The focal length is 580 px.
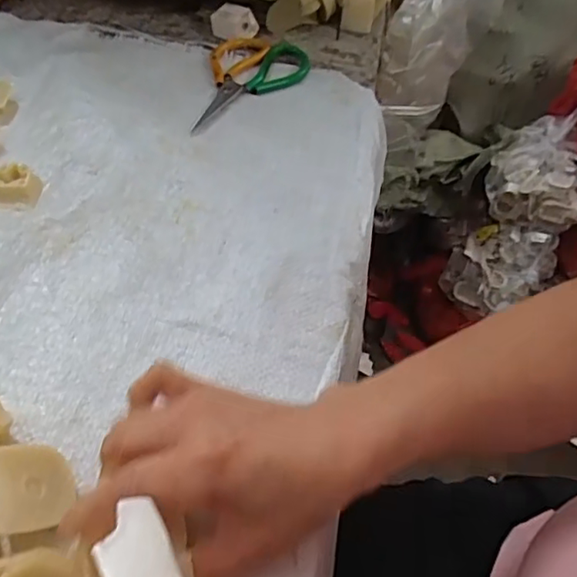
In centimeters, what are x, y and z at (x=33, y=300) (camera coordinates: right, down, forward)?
(-16.8, 0.7, 37.3)

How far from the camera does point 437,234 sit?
4.421ft

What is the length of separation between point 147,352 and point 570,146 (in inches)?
43.75

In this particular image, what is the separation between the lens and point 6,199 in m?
0.422

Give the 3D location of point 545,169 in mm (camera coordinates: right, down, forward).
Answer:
(505, -237, 1189)

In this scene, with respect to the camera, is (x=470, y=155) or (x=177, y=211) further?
(x=470, y=155)

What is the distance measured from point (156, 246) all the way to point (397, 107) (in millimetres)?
855

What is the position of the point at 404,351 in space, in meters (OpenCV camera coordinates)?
(0.234, 0.127, 1.227)

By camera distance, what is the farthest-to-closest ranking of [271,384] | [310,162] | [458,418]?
[310,162]
[271,384]
[458,418]

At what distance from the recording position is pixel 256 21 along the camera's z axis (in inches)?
26.19

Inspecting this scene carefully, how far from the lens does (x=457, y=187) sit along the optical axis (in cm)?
127.6

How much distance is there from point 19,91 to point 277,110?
249 mm

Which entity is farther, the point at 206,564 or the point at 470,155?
the point at 470,155

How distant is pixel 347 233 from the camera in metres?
0.455

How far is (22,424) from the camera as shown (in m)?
0.316

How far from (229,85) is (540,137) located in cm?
90.9

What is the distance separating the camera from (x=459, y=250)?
3.989 feet

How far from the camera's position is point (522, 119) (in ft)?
4.669

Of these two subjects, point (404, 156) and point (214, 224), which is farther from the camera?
point (404, 156)

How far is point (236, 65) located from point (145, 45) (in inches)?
4.18

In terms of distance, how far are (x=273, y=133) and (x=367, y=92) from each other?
0.137m

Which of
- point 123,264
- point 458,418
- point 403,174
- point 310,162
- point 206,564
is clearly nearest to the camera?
point 206,564

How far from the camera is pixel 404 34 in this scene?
3.660 feet
